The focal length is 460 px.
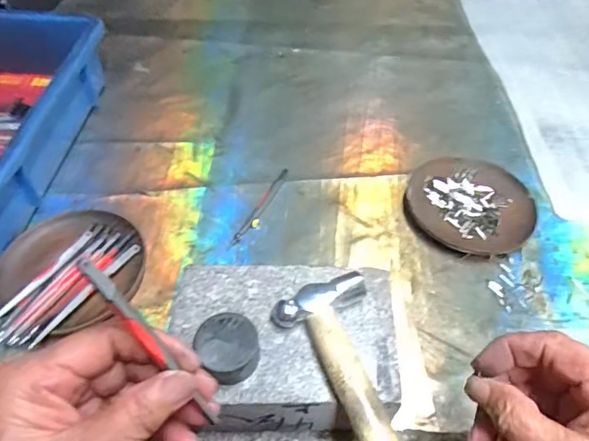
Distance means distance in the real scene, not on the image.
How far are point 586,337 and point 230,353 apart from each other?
28.5 cm

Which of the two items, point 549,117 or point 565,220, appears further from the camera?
point 549,117

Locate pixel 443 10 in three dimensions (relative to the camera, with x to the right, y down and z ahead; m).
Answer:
(0.219, -0.308, 0.678)

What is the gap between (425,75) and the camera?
1.905ft

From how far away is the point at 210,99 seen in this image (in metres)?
0.533

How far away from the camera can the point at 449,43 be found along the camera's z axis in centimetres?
62.6

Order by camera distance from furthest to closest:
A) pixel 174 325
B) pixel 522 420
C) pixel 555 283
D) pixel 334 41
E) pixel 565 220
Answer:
pixel 334 41
pixel 565 220
pixel 555 283
pixel 174 325
pixel 522 420

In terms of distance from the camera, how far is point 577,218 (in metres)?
0.437

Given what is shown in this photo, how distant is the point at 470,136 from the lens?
51.3 cm

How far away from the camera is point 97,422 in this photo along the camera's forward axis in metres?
0.188

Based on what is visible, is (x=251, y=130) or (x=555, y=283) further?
(x=251, y=130)

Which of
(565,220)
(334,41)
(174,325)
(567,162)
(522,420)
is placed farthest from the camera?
(334,41)

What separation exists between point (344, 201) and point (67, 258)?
9.74 inches

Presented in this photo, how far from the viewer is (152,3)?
0.667 metres

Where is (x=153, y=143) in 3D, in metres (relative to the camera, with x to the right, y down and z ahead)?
(-0.149, -0.081, 0.487)

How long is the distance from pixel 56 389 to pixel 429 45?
1.970ft

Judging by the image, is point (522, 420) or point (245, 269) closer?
point (522, 420)

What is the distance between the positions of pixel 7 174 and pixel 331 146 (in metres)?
0.299

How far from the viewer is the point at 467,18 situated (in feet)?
2.179

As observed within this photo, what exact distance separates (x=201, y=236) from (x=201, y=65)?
0.263 meters

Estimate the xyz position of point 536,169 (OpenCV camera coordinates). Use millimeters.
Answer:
(251, -53, 478)

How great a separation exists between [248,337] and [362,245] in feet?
0.561

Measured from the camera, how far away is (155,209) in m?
0.432
